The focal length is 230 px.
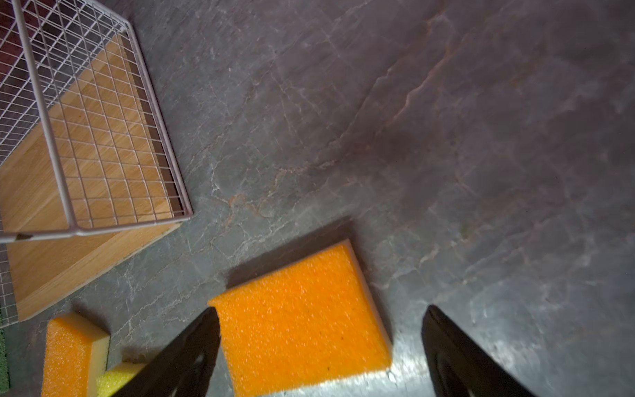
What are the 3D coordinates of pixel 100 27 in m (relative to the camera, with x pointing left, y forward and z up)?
(0.221, 0.230, 0.163)

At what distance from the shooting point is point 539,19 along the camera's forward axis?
0.119 meters

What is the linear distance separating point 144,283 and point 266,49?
0.233 meters

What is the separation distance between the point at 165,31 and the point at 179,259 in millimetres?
199

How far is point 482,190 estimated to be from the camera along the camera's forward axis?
0.132 metres

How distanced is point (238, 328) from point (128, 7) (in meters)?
0.308

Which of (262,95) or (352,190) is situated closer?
(352,190)

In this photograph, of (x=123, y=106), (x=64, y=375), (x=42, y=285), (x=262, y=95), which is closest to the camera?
(x=262, y=95)

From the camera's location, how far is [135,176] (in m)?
0.210

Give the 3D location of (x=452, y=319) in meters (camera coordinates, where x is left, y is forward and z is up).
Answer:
(-0.079, 0.139, -0.066)

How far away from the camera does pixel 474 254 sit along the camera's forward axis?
0.134 meters

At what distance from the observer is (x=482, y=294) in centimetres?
13.3

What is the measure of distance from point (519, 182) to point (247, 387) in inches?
8.28

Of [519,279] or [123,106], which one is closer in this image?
[519,279]

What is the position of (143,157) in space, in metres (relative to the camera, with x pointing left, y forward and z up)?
(0.155, 0.206, 0.034)

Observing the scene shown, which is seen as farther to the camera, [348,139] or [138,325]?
[138,325]

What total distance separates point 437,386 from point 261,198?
0.472ft

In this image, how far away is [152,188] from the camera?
20.3 cm

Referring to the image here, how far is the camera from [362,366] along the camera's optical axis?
138 millimetres

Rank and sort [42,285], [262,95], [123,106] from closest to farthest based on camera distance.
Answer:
[262,95]
[123,106]
[42,285]

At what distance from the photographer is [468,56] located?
0.131 metres

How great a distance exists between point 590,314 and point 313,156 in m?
0.168

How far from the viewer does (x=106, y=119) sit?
21.5cm
